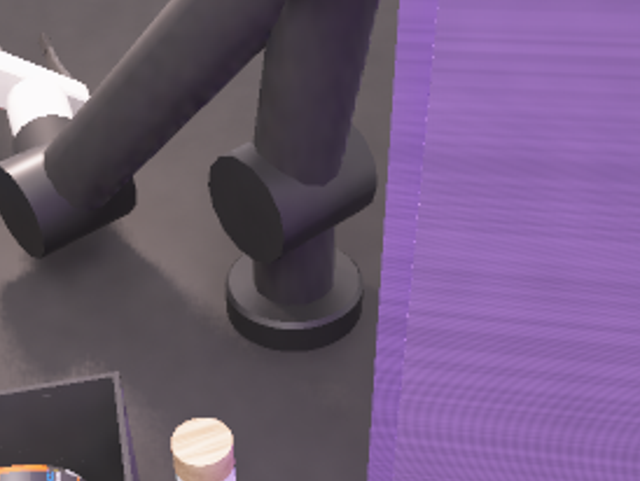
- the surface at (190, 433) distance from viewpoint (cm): 46
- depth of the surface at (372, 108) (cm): 115
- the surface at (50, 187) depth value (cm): 83
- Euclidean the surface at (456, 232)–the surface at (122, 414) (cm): 41
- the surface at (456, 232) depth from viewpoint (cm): 25
